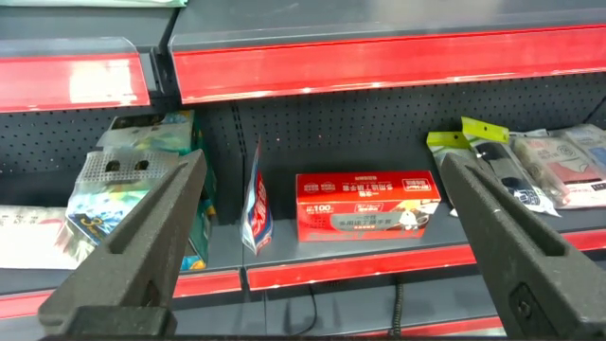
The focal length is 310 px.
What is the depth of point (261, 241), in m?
0.563
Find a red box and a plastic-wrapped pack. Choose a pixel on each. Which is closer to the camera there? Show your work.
Red box: at (377, 205), depth ≈ 51.4 cm
Plastic-wrapped pack: at (569, 176), depth ≈ 63.6 cm
Depths: 51.4 < 63.6
Closer: red box
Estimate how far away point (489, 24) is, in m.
0.257
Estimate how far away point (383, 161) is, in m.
0.726
